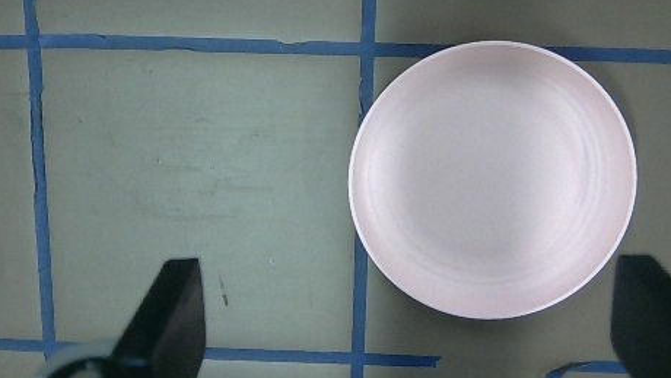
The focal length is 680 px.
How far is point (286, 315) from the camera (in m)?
0.519
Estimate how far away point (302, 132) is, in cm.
49.5
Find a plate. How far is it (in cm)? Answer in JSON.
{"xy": [493, 168], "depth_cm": 49.2}
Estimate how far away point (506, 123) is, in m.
0.486
